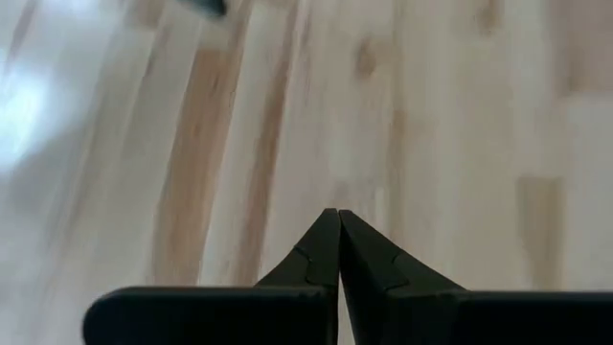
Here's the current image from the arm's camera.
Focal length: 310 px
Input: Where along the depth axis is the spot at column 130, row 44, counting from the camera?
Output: 28.9 centimetres
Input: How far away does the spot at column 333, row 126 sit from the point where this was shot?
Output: 25.0 centimetres
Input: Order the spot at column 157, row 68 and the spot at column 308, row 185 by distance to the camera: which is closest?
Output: The spot at column 308, row 185
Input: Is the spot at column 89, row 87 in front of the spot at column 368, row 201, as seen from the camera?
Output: No
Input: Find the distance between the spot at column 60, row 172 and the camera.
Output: 25.6 centimetres
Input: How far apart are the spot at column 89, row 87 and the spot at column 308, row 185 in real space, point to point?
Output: 22.1 centimetres
